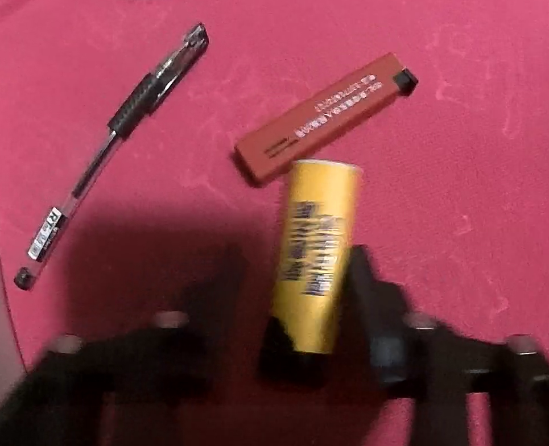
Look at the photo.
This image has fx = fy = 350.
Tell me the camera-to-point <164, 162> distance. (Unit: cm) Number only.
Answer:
14
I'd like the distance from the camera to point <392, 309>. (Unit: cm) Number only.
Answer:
9
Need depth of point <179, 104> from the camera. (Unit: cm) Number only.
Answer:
14
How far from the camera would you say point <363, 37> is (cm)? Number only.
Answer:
15
